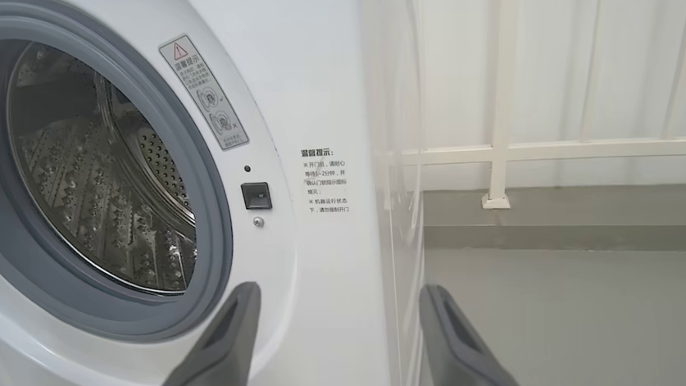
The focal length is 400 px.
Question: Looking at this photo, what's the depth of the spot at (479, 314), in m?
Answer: 0.872 m

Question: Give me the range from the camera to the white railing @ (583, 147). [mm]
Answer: 1123 mm

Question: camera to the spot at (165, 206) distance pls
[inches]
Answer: 30.7 in

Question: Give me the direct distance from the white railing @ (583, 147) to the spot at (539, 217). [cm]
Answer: 21.2 cm

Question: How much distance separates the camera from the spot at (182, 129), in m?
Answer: 0.315 m

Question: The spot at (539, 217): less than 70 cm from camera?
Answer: no

